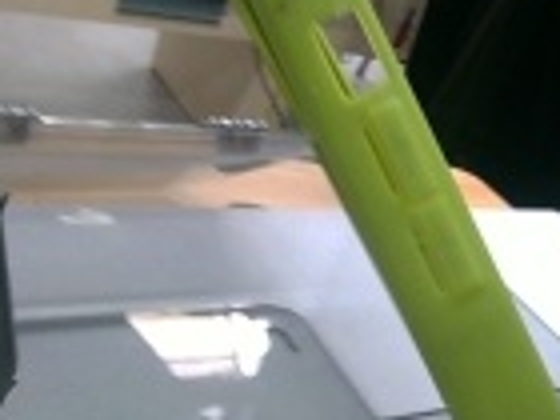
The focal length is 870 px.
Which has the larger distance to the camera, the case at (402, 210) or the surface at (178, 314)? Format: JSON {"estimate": "surface at (178, 314)"}
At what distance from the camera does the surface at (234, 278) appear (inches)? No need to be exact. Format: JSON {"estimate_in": 17}
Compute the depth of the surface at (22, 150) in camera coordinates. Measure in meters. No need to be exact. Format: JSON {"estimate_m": 0.34}
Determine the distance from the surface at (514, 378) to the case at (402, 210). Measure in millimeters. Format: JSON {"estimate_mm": 26}
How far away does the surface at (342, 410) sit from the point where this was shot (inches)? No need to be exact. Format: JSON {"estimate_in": 16}
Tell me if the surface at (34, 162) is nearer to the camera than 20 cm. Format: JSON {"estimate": false}
